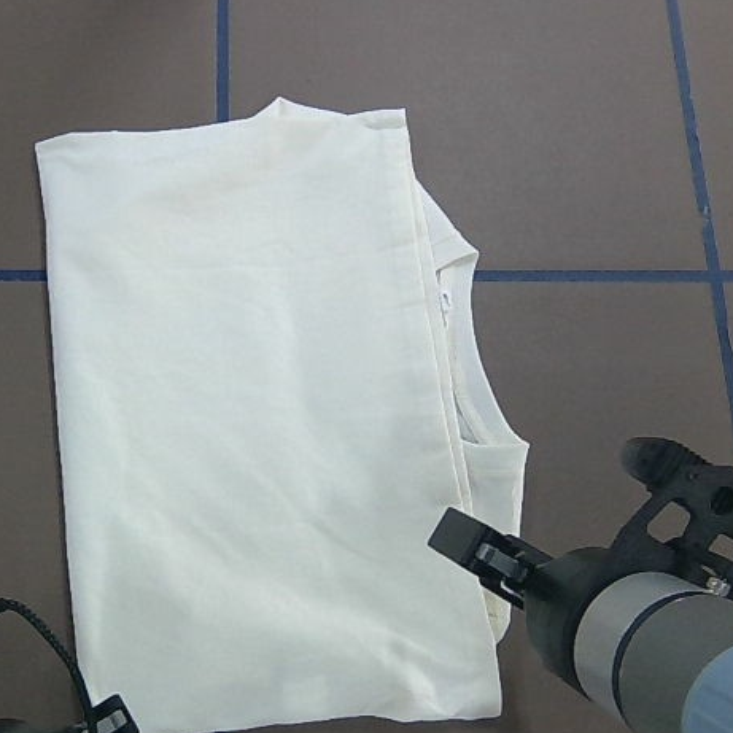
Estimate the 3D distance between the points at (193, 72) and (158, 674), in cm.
52.0
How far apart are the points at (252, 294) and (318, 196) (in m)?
0.11
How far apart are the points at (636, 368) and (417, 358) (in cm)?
17.4
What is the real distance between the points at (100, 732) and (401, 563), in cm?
27.0
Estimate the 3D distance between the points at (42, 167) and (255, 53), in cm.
21.7
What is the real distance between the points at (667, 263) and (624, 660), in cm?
49.7
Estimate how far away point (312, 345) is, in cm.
87.4
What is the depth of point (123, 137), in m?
0.91
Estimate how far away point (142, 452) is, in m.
0.83
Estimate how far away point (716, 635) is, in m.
0.46
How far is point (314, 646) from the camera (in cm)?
77.1
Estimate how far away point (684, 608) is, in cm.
49.2
